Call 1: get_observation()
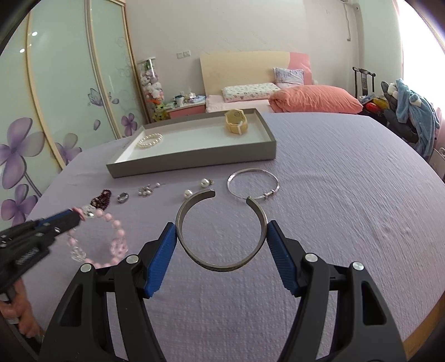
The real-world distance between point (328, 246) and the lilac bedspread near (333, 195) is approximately 8.3 centimeters.
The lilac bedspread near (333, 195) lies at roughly 19.9 centimeters from the camera.
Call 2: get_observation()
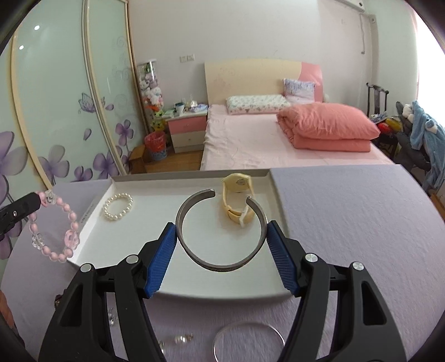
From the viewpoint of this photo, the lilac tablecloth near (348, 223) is 21.2 centimeters away.
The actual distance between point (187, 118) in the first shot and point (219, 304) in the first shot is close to 43.1 centimeters.
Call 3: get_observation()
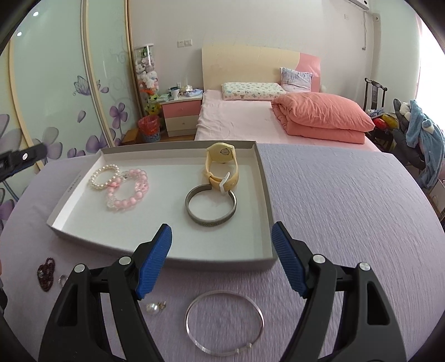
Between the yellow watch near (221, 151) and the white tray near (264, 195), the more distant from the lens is the yellow watch.
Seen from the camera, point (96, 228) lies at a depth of 19.3 centimeters.
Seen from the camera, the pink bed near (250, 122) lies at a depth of 114.9 centimeters.
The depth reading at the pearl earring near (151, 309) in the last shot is 12.5 centimeters.
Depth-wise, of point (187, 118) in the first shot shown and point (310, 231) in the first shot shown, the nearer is point (310, 231) in the first shot shown.
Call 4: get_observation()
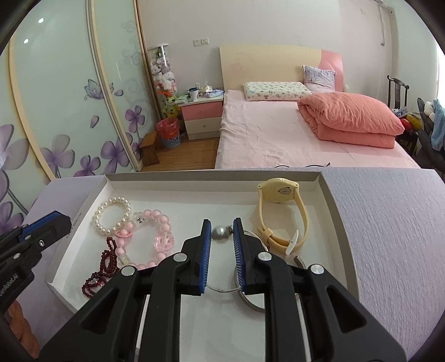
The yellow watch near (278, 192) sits 18.1 centimeters from the camera.
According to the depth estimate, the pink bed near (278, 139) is 89.6 centimeters from the camera.
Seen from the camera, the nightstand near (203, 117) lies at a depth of 171.8 centimeters.
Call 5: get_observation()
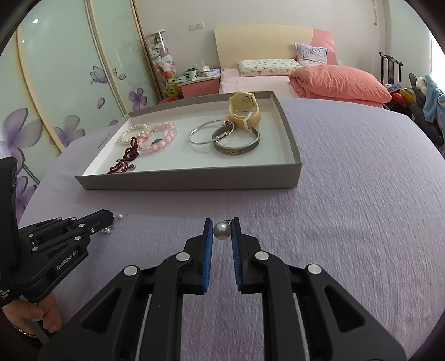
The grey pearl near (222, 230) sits 11.5 centimeters from the camera.
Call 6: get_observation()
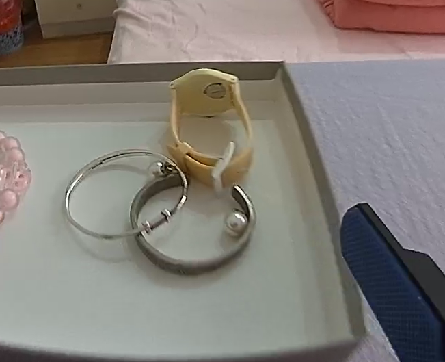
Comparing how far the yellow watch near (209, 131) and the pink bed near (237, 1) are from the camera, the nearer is the yellow watch.
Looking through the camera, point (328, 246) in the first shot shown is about 14.6 centimeters away.
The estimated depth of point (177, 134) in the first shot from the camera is 41.8 centimeters.
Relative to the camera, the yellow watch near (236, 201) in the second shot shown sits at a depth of 27.6 centimeters.
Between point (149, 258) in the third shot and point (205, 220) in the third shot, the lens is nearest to point (149, 258) in the third shot.
